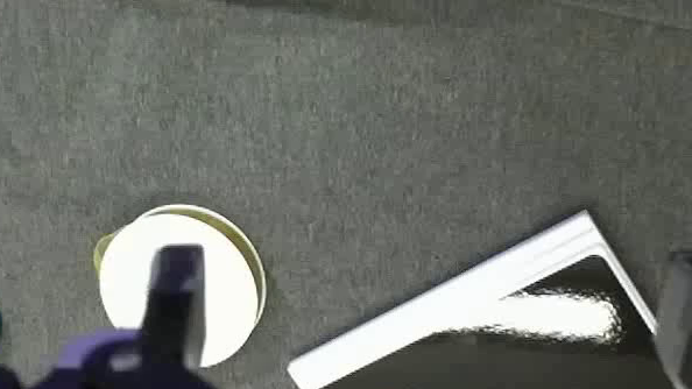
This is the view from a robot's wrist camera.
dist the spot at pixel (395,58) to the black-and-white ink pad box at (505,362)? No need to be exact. roughly 18 cm
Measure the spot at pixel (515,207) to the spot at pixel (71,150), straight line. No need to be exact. approx 27 cm
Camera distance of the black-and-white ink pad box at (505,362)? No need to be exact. It's roughly 49 cm from the lens.
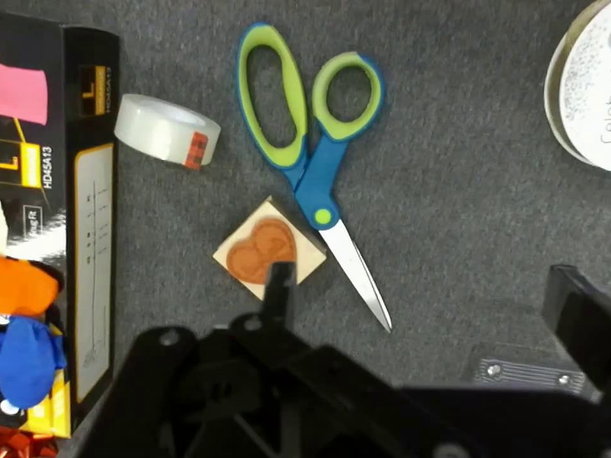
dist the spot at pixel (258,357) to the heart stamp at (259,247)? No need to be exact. roughly 18 cm
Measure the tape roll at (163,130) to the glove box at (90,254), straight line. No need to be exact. approx 9 cm
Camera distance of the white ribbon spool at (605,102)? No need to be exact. It's roughly 24 cm from the lens.
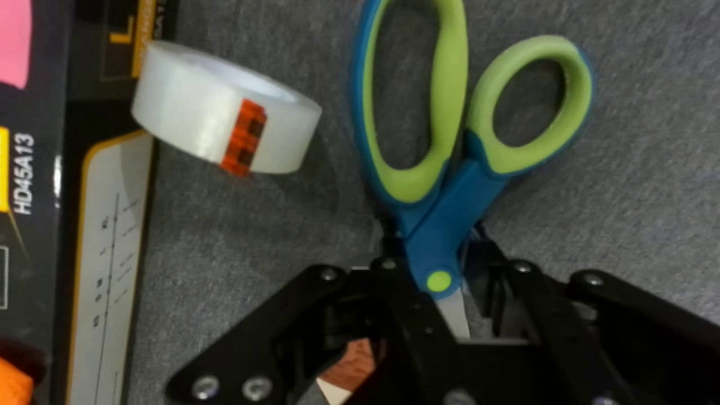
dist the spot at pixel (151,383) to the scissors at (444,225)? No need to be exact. roughly 16 cm
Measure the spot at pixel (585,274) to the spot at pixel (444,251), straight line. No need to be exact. approx 5 cm
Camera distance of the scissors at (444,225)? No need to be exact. It's roughly 16 cm from the lens.
